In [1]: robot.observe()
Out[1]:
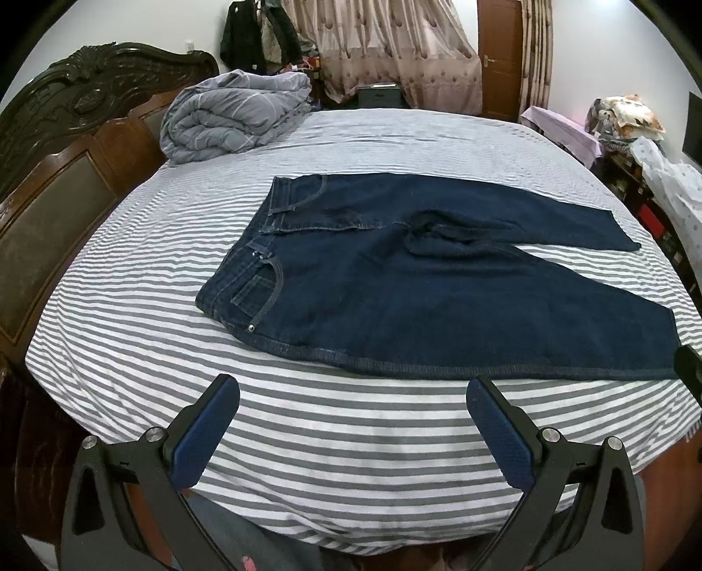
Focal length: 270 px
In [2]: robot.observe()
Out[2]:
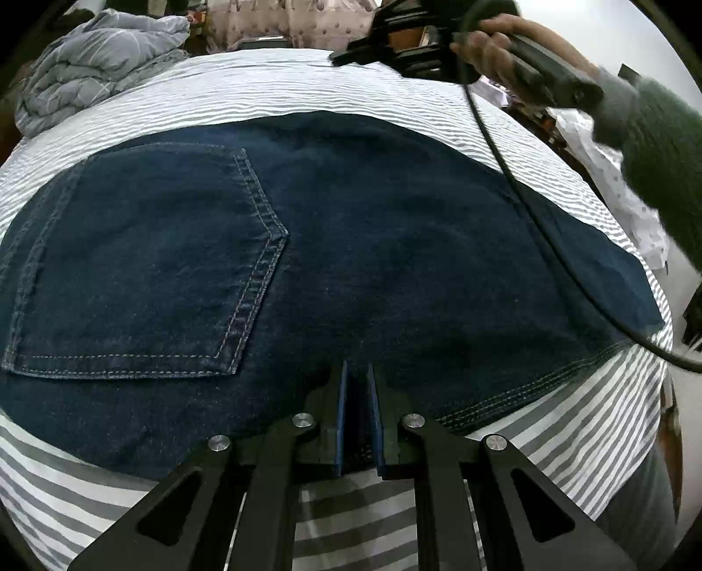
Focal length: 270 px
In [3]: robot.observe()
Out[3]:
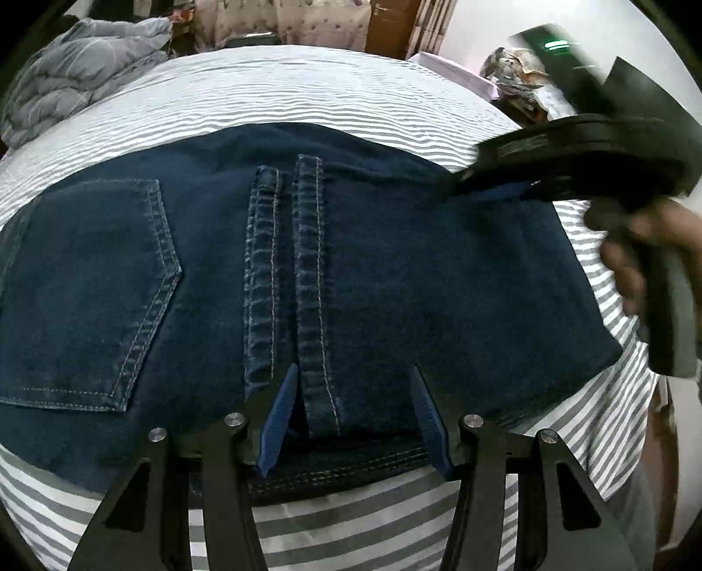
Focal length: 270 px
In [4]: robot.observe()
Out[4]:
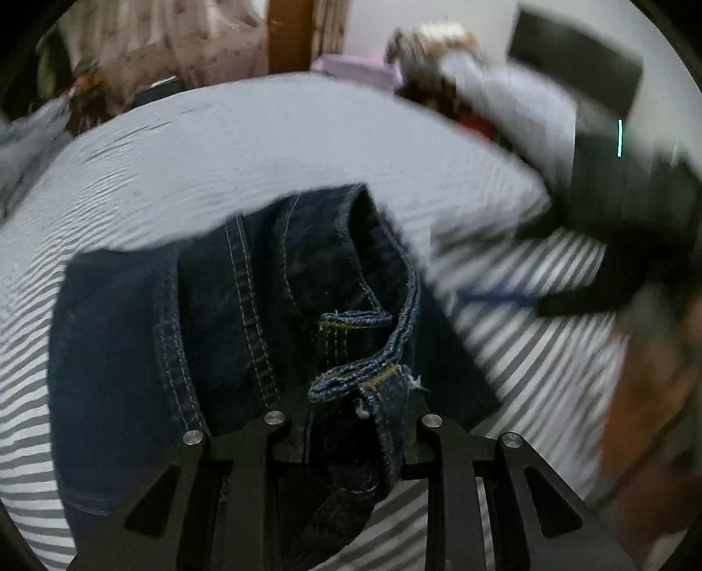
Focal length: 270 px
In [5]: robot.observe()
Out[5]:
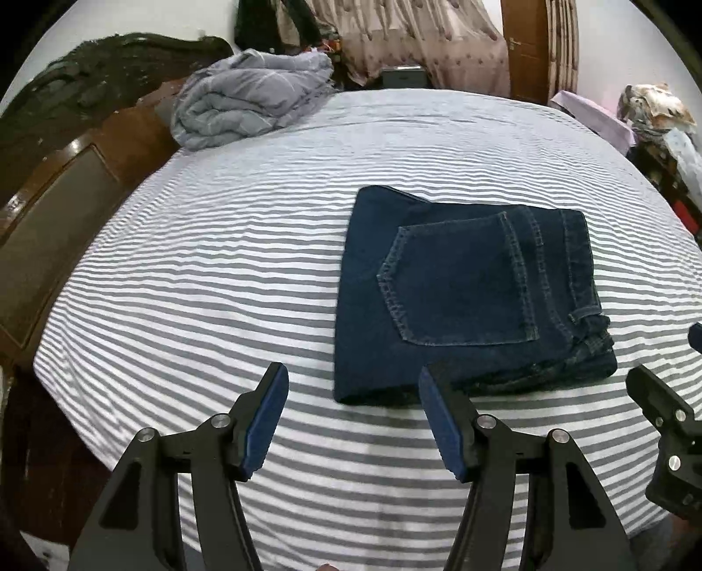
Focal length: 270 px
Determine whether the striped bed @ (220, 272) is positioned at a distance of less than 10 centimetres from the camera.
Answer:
no
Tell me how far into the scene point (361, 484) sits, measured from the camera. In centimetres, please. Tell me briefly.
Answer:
18.1 centimetres or so.
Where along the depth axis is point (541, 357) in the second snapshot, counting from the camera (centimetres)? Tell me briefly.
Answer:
Roughly 14.6 centimetres from the viewpoint.
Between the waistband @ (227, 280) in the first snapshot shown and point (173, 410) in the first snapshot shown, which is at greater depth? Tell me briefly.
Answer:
Farther: the waistband @ (227, 280) in the first snapshot shown
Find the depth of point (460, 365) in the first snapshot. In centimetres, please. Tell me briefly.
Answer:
The depth is 27.8 centimetres.
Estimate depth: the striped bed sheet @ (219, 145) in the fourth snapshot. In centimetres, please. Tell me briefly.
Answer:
It's about 42.2 centimetres away.
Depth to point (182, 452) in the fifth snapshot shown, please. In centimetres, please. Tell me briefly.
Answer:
Around 6.1 centimetres.
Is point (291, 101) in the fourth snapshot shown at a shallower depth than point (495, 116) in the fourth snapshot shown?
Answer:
yes
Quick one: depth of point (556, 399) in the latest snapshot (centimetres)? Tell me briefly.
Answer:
About 18.6 centimetres.
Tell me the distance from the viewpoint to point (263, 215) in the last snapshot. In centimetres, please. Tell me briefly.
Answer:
Maybe 42.2 centimetres.
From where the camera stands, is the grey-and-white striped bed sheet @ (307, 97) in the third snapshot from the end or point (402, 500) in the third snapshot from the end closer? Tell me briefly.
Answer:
That's point (402, 500) in the third snapshot from the end.
